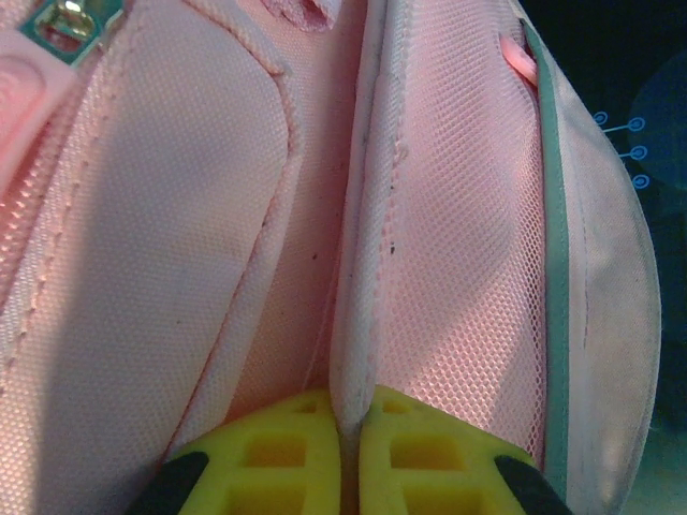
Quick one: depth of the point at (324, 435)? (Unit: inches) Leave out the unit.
2.7
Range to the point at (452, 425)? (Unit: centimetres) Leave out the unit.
7.2
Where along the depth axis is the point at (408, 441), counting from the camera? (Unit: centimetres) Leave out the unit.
7.0
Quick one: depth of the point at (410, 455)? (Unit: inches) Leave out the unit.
2.8
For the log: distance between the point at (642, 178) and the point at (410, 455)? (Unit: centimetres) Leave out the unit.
58.7
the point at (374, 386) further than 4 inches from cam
No.
